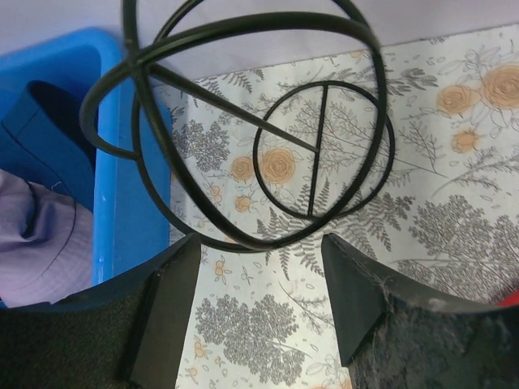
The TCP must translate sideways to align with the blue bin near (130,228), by 0.123 metres to the left.
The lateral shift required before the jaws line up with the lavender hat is 0.233 metres to the left.
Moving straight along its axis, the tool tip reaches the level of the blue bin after 0.087 metres.
